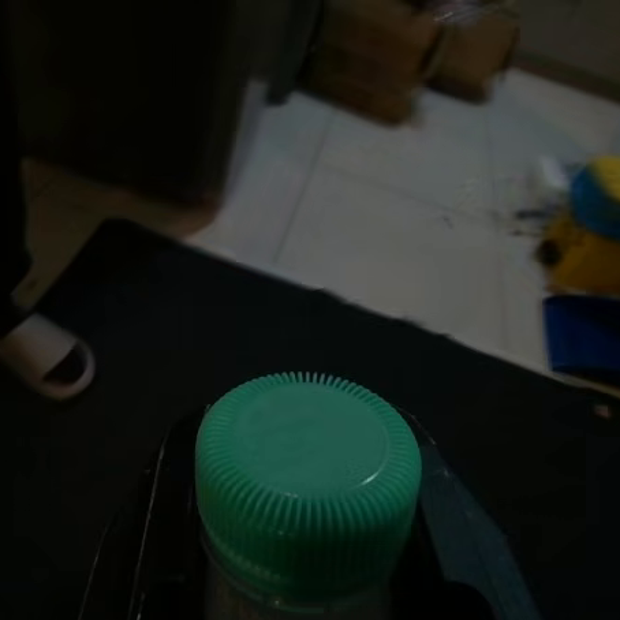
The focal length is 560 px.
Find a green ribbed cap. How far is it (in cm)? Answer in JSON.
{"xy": [310, 463], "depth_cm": 6.6}
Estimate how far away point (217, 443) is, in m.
0.07
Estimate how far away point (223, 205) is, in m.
1.34
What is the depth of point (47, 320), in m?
1.01
